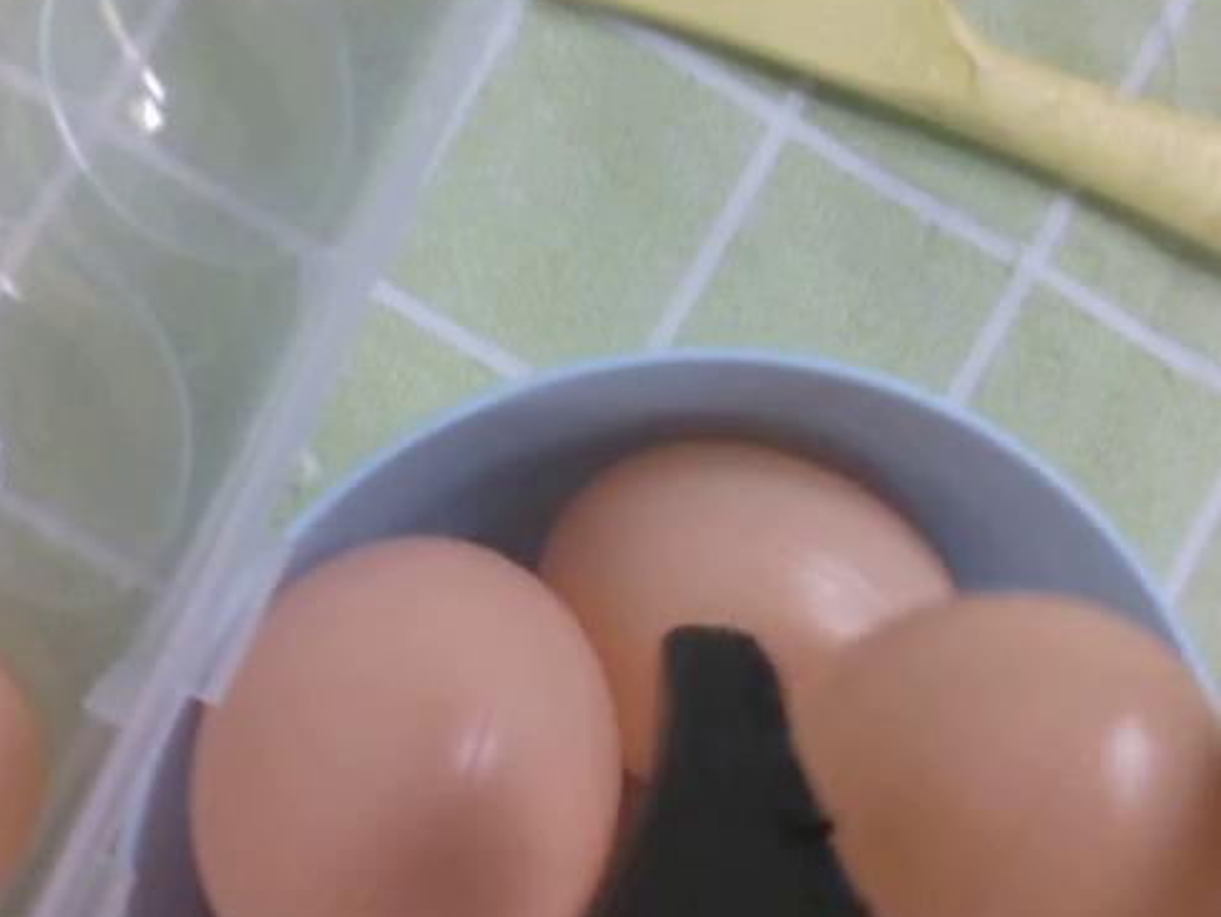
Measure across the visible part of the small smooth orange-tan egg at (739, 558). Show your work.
Real span ≈ 3.7 cm
Edges: (594, 640), (866, 488)
Span in pixels = √((866 − 594)² + (640 − 488)²) = 312 px
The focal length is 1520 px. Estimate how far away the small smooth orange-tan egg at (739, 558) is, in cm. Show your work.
Distance from the camera = focal length × real span / span in pixels = 1520 × 3.7 / 312 = 18.0 cm
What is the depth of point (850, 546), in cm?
17.0
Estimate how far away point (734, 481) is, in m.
0.172
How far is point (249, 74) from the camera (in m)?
0.210
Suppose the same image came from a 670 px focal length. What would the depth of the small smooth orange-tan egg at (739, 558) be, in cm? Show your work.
Distance from the camera = focal length × real span / span in pixels = 670 × 3.7 / 312 = 7.9 cm
